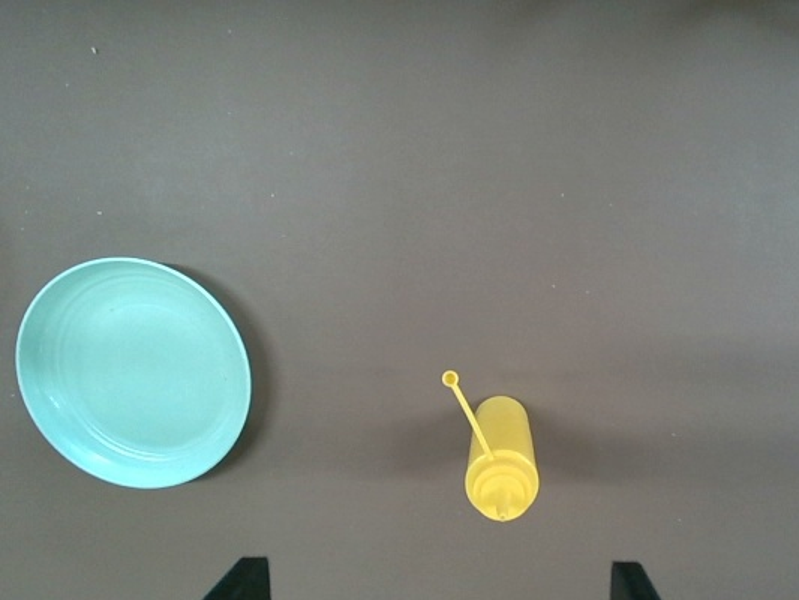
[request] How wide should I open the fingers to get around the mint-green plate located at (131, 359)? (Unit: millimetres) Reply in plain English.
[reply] About 197mm, judging by the image.
